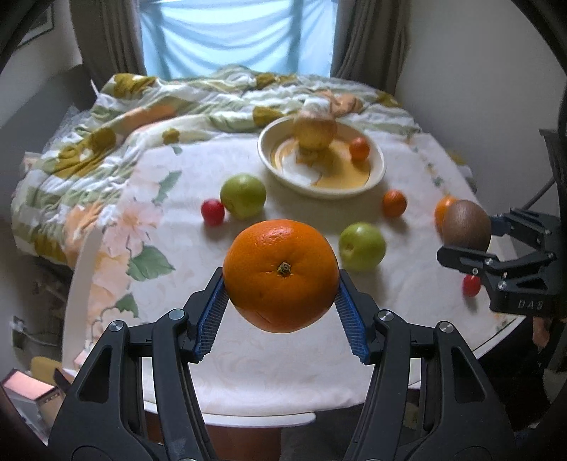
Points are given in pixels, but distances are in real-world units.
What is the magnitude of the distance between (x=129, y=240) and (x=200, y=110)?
723 millimetres

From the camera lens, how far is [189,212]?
275 millimetres

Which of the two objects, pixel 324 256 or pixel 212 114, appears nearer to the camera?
pixel 324 256

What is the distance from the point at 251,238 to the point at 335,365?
16.9cm

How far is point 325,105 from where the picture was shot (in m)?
0.77

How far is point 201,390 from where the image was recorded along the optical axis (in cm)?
14.9

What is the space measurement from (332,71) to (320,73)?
0.12 meters

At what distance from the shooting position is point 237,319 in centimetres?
20.0

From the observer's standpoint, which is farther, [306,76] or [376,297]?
[306,76]

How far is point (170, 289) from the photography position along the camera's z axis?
211 mm

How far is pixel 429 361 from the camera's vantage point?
0.05m

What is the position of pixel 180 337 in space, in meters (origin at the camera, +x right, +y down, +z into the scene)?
(-0.037, 0.043, 0.064)

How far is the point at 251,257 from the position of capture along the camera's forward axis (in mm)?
91

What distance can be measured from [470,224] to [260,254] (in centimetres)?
16.5

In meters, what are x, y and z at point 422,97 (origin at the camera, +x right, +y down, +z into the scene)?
(0.793, -0.674, 0.909)

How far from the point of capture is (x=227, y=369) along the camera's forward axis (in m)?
0.17

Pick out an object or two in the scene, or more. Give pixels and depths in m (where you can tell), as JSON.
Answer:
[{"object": "blurred yellowish apple", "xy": [315, 133], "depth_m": 0.310}, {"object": "green apple", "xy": [361, 245], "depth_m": 0.208}, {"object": "brown kiwi", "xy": [466, 222], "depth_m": 0.129}, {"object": "small red fruit", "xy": [471, 284]}, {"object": "small mandarin", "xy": [394, 203], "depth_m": 0.266}, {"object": "cream bowl", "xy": [376, 177], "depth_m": 0.292}]

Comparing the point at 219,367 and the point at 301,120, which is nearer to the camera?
the point at 219,367
